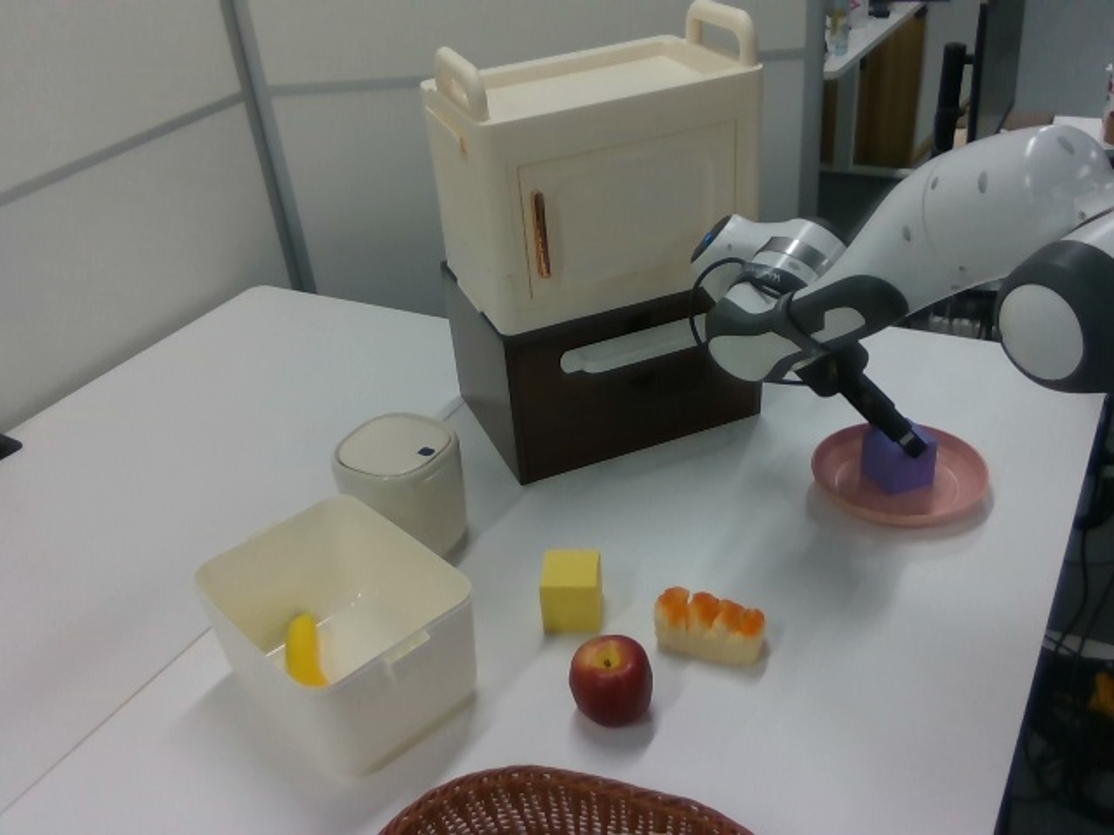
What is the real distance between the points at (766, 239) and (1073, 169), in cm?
37.0
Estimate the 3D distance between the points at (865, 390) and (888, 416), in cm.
4.0
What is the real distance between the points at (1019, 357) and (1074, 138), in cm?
17.2
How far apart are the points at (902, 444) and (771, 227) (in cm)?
30.5
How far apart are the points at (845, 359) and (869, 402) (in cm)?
5.6
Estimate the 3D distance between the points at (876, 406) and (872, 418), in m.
0.01
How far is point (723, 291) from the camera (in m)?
1.15
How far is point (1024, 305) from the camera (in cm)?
70.5
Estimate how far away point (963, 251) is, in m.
0.81
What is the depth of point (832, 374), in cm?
118.5
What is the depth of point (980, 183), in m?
0.78
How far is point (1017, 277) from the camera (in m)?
0.72
